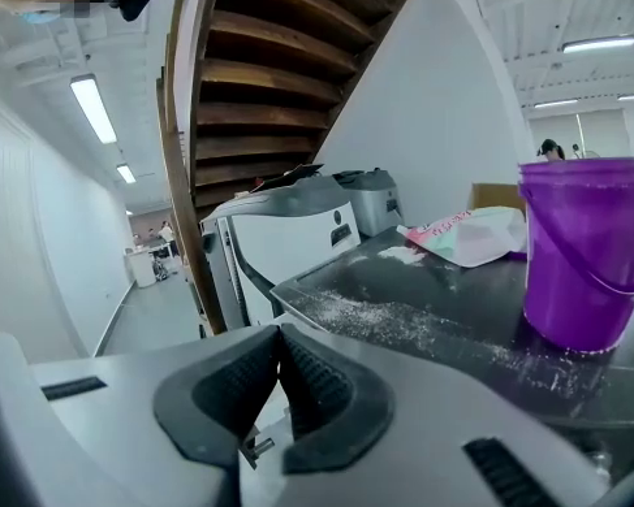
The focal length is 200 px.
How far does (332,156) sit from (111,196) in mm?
4373

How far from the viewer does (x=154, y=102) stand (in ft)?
4.500

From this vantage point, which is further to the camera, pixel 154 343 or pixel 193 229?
pixel 154 343

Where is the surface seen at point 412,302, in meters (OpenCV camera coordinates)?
(0.134, 0.070, 0.271)

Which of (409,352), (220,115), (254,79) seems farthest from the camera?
(220,115)

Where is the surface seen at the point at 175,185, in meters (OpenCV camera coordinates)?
(-1.086, -0.516, 1.209)

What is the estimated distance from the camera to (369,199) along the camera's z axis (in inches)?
43.62

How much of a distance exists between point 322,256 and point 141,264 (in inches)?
172.74

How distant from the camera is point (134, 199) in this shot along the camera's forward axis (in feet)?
10.074

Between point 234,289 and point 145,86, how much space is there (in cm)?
231.1

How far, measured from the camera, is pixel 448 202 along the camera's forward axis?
3.914 ft

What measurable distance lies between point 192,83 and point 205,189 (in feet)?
3.131

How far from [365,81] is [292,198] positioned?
1366 mm

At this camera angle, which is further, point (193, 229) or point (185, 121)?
point (193, 229)

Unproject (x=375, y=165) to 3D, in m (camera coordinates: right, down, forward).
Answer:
(0.474, -0.672, 1.438)

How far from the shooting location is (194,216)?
1348mm

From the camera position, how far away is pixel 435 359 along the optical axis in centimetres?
17.1

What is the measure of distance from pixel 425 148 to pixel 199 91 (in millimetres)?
1436

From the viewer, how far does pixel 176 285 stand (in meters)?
3.098

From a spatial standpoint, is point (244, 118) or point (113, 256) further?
point (113, 256)

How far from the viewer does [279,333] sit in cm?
10.1

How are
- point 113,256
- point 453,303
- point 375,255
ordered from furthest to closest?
point 113,256 → point 375,255 → point 453,303

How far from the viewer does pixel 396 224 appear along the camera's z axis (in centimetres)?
127.7
